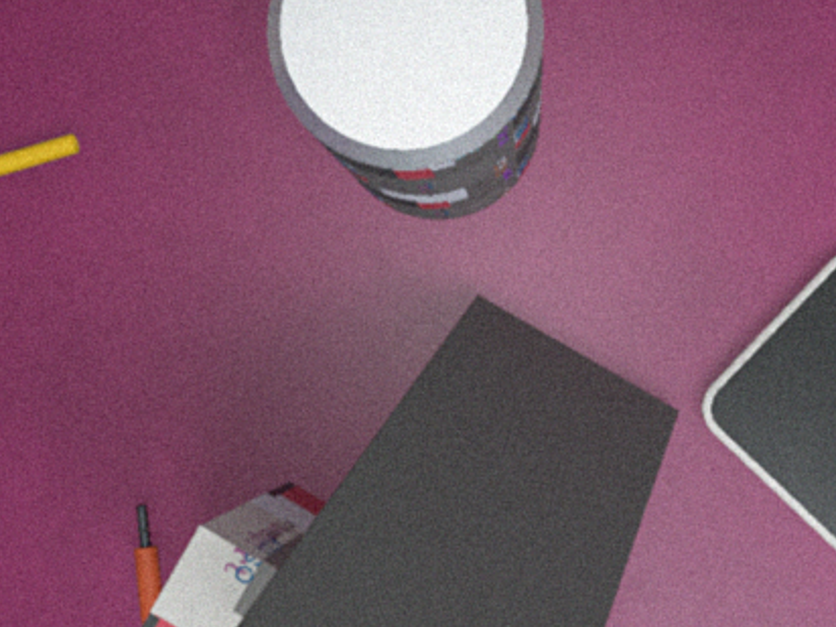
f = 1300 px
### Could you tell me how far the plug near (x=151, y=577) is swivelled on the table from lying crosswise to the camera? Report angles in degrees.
84

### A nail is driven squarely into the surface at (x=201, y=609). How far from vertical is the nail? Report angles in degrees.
0

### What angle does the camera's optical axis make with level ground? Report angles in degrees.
85

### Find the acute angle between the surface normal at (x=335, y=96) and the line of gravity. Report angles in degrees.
0

